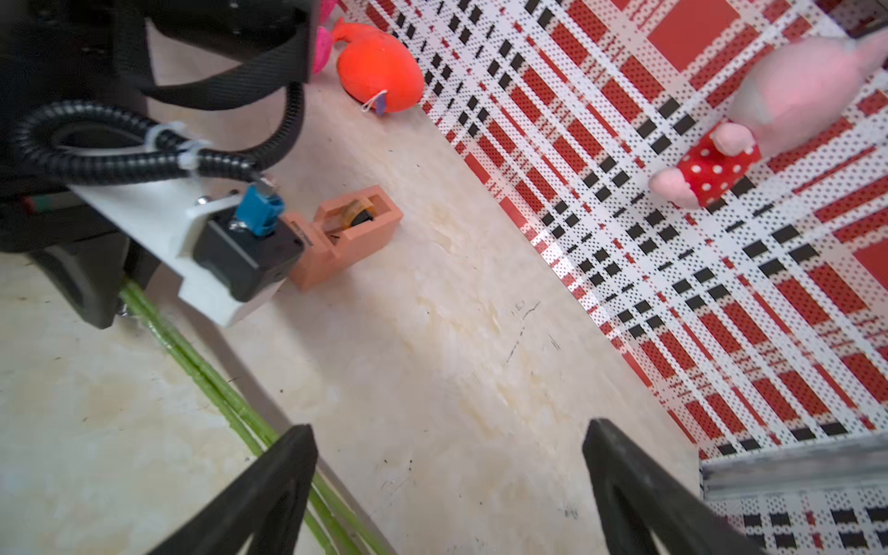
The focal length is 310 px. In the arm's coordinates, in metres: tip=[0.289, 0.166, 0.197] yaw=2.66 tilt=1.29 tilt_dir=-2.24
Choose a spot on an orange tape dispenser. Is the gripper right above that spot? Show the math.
Orange tape dispenser: at (351, 235)
Where the gripper would land: (296, 525)
Offset right in the image ~ -0.032 m, after correcting for the viewing angle (in raw pixels, the point is right of the landing spot)
Offset up in the image ~ 0.195 m
Image right, in the arm's axes = (cos(yaw), sin(yaw)) = (cos(2.66), sin(2.66)) = (-0.886, 0.463)
Image up, in the arm's axes = (-sin(yaw), cos(yaw)) = (-0.463, -0.886)
Move = offset right * image right + offset up * image up = -0.032 * (-0.886, 0.463) + 0.195 * (-0.463, -0.886) = (-0.062, -0.188) m
Goal = tip + move = (0.289, 0.166) + (-0.062, -0.188) = (0.227, -0.022) m
Length of the move = sqrt((-0.062)**2 + (-0.188)**2) = 0.198 m
Lined up (within 0.02 m)? 0.198 >= 0.02, so no
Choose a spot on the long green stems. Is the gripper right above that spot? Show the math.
Long green stems: at (212, 384)
Where the gripper would land: (296, 525)
Offset right in the image ~ -0.079 m
Offset up in the image ~ 0.057 m
Image right, in the arm's axes = (cos(yaw), sin(yaw)) = (cos(2.66), sin(2.66)) = (-0.886, 0.463)
Image up, in the arm's axes = (-sin(yaw), cos(yaw)) = (-0.463, -0.886)
Move = offset right * image right + offset up * image up = -0.079 * (-0.886, 0.463) + 0.057 * (-0.463, -0.886) = (0.044, -0.087) m
Goal = tip + move = (0.289, 0.166) + (0.044, -0.087) = (0.333, 0.079) m
Length of the move = sqrt(0.044**2 + (-0.087)**2) = 0.097 m
Lined up (within 0.02 m)? 0.097 >= 0.02, so no
